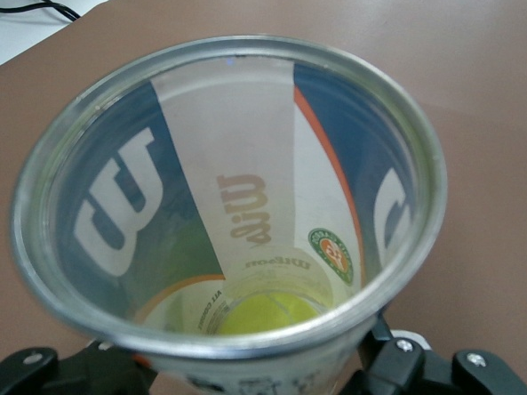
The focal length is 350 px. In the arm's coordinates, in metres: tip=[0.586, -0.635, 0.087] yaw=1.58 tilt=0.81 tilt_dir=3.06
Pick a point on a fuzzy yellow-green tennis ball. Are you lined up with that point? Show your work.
Fuzzy yellow-green tennis ball: at (263, 312)
Spot straight below the gripper: (264, 326)
Error right in the picture: about -0.001 m
Error up in the picture: about 0.023 m
Picture right, in the arm's axes = (cos(yaw), sin(yaw)) = (cos(1.58), sin(1.58)) = (-0.009, 1.000)
Picture up, in the arm's axes = (-sin(yaw), cos(yaw)) = (-1.000, -0.009)
Move = error right * picture right + error up * picture up = -0.001 * (-0.009, 1.000) + 0.023 * (-1.000, -0.009) = (-0.023, -0.001) m
New position = tip + move = (0.586, -0.635) + (-0.023, -0.001) = (0.563, -0.636) m
Distance to move = sqrt((-0.023)^2 + (-0.001)^2) = 0.023 m
Lined up (within 0.02 m)? 0.023 >= 0.02, so no
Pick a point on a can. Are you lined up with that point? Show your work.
Can: at (224, 210)
Spot straight below the gripper: (264, 326)
Error right in the picture: about -0.025 m
Error up in the picture: about 0.052 m
Picture right, in the arm's axes = (cos(yaw), sin(yaw)) = (cos(1.58), sin(1.58)) = (-0.009, 1.000)
Picture up, in the arm's axes = (-sin(yaw), cos(yaw)) = (-1.000, -0.009)
Move = error right * picture right + error up * picture up = -0.025 * (-0.009, 1.000) + 0.052 * (-1.000, -0.009) = (-0.052, -0.025) m
New position = tip + move = (0.586, -0.635) + (-0.052, -0.025) = (0.534, -0.660) m
Distance to move = sqrt((-0.052)^2 + (-0.025)^2) = 0.058 m
Lined up (within 0.02 m)? 0.058 >= 0.02, so no
